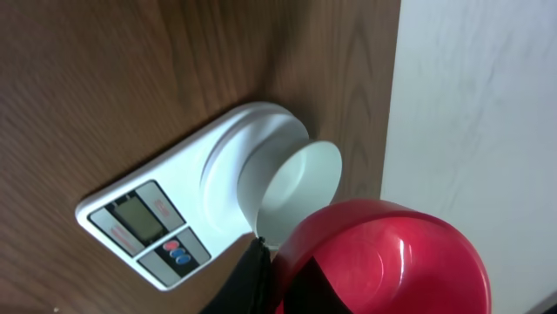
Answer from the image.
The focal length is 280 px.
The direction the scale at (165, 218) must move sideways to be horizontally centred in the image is right.
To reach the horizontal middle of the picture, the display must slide right.
